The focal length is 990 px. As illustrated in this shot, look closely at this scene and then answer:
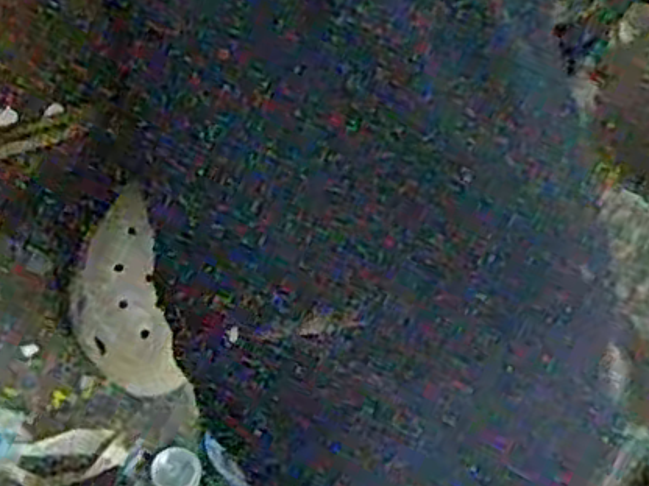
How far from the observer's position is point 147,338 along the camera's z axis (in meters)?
0.67

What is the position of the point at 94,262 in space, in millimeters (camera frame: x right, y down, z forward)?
(-163, 14, 688)

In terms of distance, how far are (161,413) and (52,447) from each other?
8.2 centimetres

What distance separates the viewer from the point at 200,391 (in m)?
0.70

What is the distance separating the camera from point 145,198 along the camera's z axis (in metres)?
0.67

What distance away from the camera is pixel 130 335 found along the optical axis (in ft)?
2.19

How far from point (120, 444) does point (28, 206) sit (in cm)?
18.3

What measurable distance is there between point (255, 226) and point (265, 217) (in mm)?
11

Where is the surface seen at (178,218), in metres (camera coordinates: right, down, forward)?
(-0.100, -0.016, 0.672)

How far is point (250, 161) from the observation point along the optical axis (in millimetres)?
664

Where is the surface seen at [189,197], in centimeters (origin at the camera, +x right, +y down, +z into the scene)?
(-9.2, -3.1, 66.4)

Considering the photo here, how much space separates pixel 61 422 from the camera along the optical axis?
2.273ft

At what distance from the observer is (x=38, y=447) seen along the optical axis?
2.245ft

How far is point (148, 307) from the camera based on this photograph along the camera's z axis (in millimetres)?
669

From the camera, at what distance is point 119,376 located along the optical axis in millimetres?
665
